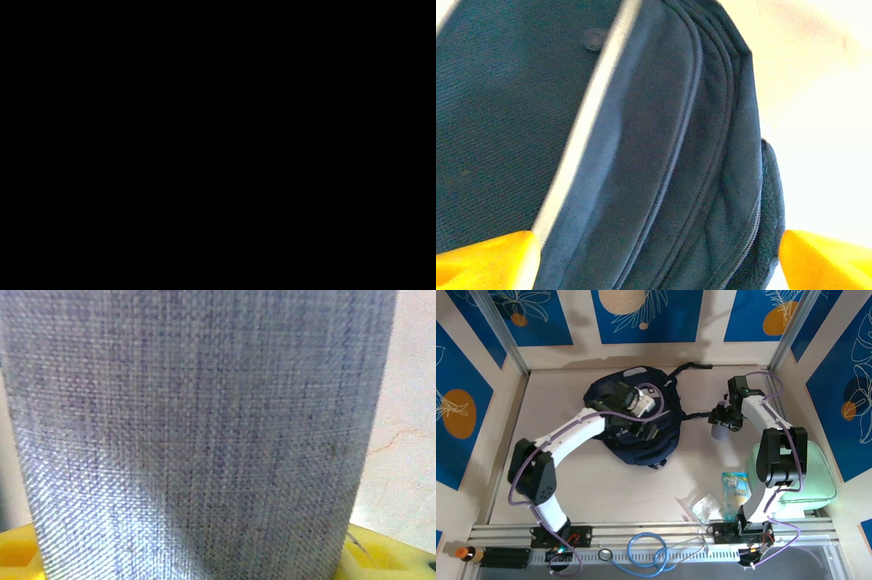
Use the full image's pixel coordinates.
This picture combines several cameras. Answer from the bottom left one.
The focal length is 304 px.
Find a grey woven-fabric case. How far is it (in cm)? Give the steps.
Location: (189, 411)
Edge pixels: (12, 418), (372, 418)
Size in pixels = 372 − 12 = 360 px
Actual size ≈ 6.5 cm
Depth = focal length × actual size / size in pixels = 304 × 6.5 / 360 = 5.5 cm
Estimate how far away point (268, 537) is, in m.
0.06
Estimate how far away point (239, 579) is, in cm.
6.0
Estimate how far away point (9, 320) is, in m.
0.05
